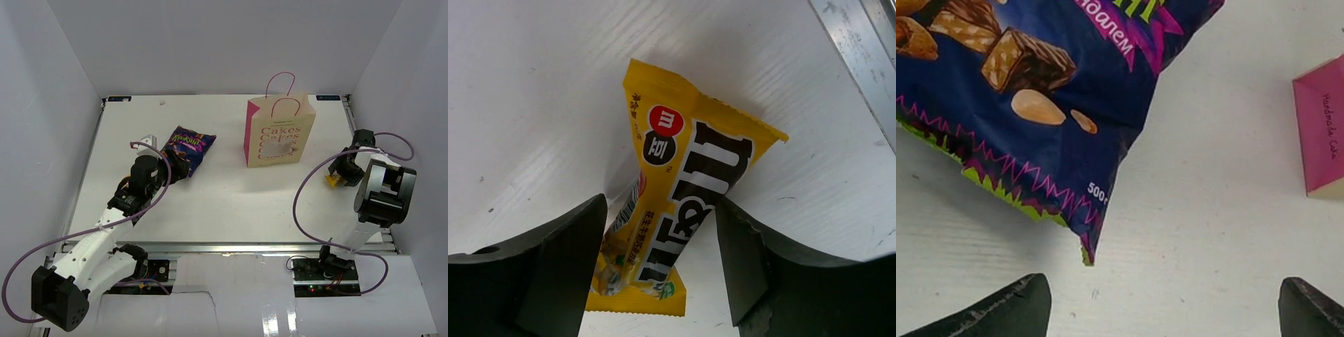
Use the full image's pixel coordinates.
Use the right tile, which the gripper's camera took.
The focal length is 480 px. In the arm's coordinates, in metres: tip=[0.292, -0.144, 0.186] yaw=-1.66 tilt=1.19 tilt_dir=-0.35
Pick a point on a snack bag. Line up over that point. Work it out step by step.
Snack bag: pixel (1006, 45)
Going straight down, the gripper lands at: (1019, 313)
Gap right in the image ≈ -0.035 m
Gap up in the image ≈ 0.127 m
Image right, in the arm's axes = (cos(yaw), sin(yaw)) = (cos(-1.66), sin(-1.66)) = (-0.089, -0.996)
Image up, in the arm's axes = (-sin(yaw), cos(yaw)) = (0.996, -0.089)
Move = gap right × image right + gap up × image up = -0.035 × (-0.089, -0.996) + 0.127 × (0.996, -0.089) = (0.130, 0.024) m
Goal = tip + move = (0.292, -0.144) + (0.130, 0.024) = (0.422, -0.120) m
Length of the move = √(0.130² + 0.024²) = 0.132 m
Lined up before the move (within 0.02 m)? 0.132 ≥ 0.02, so no
